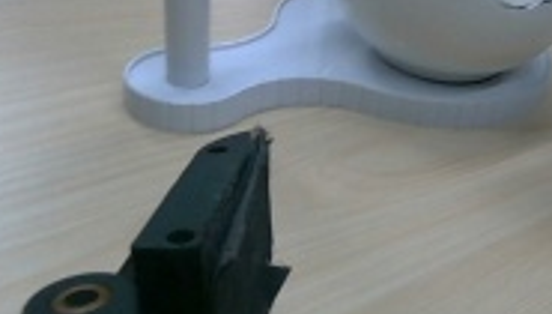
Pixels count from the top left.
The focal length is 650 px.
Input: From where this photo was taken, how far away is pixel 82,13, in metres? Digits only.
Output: 0.396
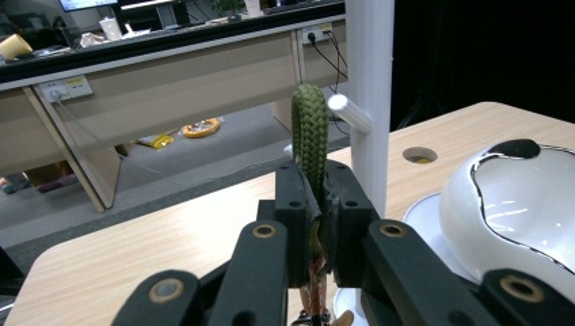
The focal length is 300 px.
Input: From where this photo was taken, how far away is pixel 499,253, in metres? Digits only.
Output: 0.198
